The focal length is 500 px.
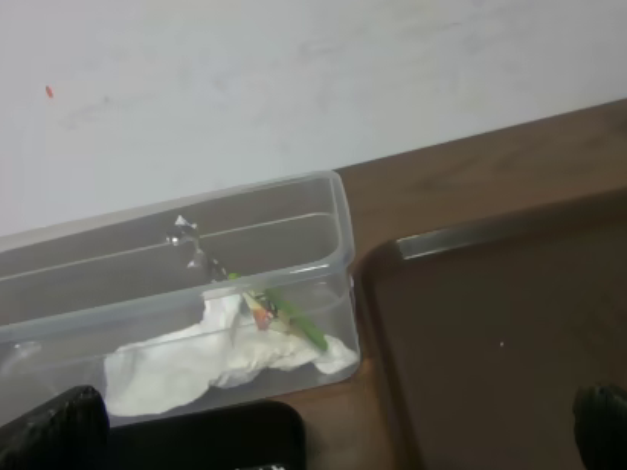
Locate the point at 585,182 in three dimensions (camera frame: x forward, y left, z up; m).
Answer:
(0.472, -0.268, 0.052)

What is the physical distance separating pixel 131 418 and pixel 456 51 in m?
0.505

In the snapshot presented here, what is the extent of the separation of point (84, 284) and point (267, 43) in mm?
315

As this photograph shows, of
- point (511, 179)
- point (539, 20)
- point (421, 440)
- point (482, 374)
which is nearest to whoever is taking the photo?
point (421, 440)

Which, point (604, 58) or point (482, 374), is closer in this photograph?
point (482, 374)

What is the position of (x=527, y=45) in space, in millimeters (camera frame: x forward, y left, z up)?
(578, -257, 228)

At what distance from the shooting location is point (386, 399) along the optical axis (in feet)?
0.989

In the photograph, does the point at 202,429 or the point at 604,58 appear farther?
the point at 604,58

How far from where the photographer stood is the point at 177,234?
1.308 ft

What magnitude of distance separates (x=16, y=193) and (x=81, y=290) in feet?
0.829

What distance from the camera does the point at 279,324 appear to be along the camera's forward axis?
303 millimetres

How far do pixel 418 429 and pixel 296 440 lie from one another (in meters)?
0.072

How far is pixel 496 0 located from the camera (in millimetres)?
551

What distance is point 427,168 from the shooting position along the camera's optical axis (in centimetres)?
57.0

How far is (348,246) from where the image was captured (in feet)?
0.908

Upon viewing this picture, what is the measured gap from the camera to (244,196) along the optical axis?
1.255ft

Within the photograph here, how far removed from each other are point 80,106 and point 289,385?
1.356 feet

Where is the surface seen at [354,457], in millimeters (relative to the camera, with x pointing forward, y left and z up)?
(275, -23, -124)

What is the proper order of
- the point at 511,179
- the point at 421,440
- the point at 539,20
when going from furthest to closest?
the point at 539,20, the point at 511,179, the point at 421,440

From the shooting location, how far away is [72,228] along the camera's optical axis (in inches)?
16.04

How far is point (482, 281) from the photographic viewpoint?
0.377m

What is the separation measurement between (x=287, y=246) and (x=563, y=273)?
0.214 metres
